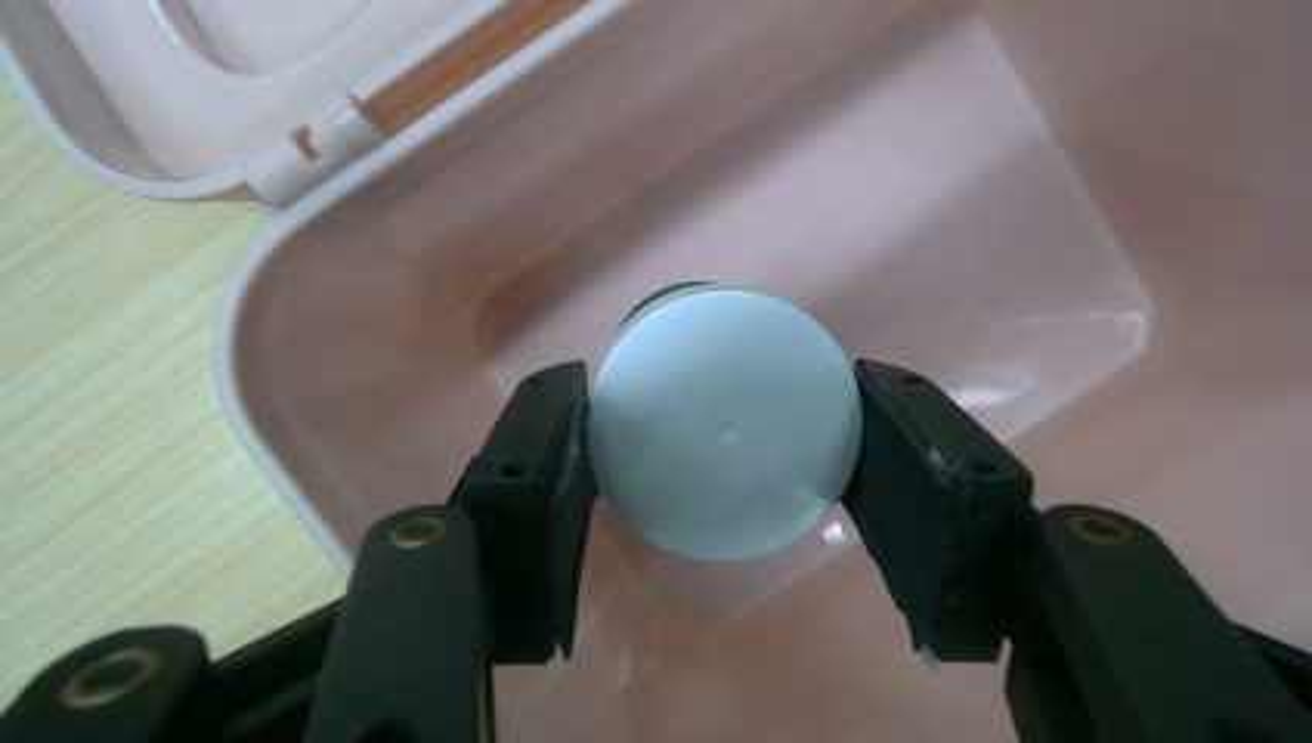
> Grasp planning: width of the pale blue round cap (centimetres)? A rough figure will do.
4 centimetres.
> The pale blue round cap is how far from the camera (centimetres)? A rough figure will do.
9 centimetres.
